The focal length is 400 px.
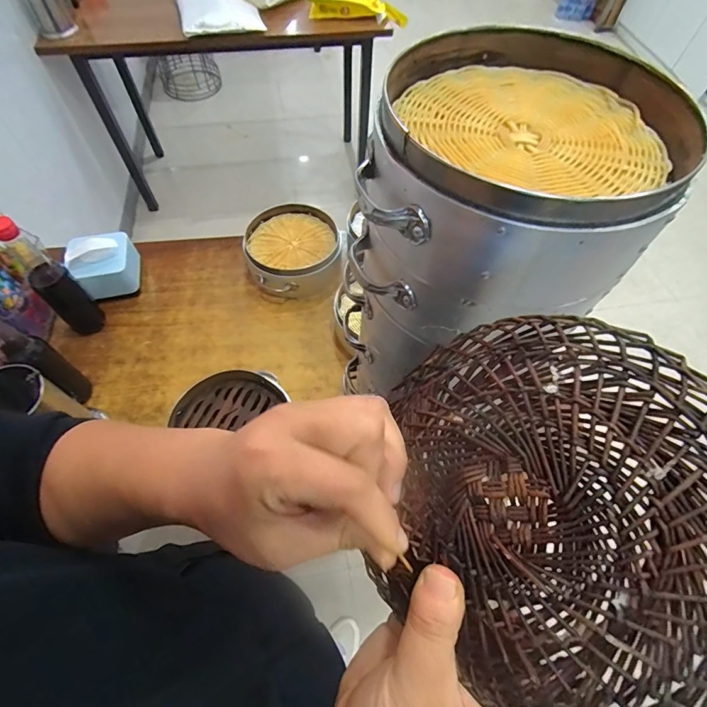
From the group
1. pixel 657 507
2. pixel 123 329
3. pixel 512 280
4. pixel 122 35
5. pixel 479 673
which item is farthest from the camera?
pixel 122 35

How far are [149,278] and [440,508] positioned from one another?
811mm

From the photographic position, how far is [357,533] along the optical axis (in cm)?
18.9

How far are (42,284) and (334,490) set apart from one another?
690 mm

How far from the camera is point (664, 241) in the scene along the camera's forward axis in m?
2.15

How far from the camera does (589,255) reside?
0.26 metres

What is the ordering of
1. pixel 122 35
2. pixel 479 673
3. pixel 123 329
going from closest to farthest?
1. pixel 479 673
2. pixel 123 329
3. pixel 122 35

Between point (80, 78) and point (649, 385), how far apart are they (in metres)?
2.07

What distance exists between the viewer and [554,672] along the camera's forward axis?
15.8 centimetres

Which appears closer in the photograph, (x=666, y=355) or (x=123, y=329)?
(x=666, y=355)

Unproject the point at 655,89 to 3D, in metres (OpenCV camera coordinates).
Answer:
(0.201, -0.176, 0.269)

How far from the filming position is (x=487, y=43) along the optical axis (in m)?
0.30

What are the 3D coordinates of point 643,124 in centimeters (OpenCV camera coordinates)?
(19.6, -15.4, 27.3)

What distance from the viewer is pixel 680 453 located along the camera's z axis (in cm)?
15.1

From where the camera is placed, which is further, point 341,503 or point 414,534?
point 414,534

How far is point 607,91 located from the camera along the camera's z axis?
29.5cm

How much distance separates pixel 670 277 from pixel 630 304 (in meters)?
0.56

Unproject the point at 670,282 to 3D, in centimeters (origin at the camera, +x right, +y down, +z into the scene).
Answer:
(159.3, -35.6, 203.4)

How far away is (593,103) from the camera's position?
11.28 inches

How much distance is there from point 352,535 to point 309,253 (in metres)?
0.68

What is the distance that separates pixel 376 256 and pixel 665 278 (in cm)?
235.1

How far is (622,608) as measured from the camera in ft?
0.48

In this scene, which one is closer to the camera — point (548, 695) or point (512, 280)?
point (548, 695)
